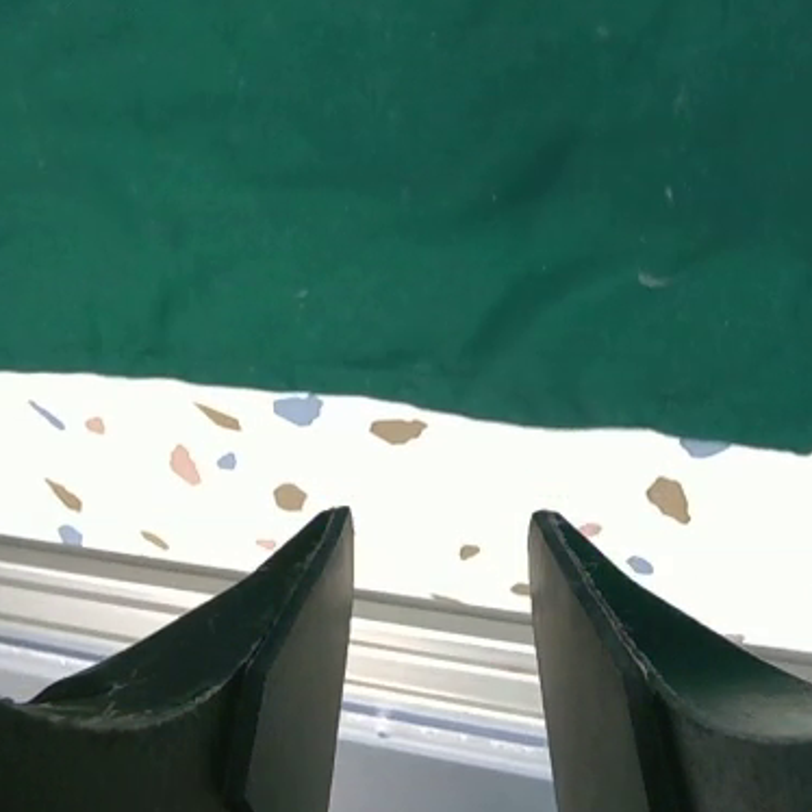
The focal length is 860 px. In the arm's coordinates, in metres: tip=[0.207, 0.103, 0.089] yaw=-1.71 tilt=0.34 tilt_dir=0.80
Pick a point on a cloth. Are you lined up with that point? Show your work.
Cloth: pixel (543, 157)
Spot straight below the gripper: (529, 301)
Error right in the image ~ 0.001 m
Error up in the image ~ 0.036 m
Image right, in the arm's axes = (cos(yaw), sin(yaw)) = (cos(-1.71), sin(-1.71)) = (-0.139, -0.990)
Image up, in the arm's axes = (-sin(yaw), cos(yaw)) = (0.990, -0.139)
Move = error right * image right + error up * image up = 0.001 * (-0.139, -0.990) + 0.036 * (0.990, -0.139) = (0.036, -0.006) m
New position = tip + move = (0.207, 0.103) + (0.036, -0.006) = (0.243, 0.097) m
Distance to move = sqrt(0.036**2 + (-0.006)**2) = 0.036 m
Lined up (within 0.02 m)? 0.036 >= 0.02, so no
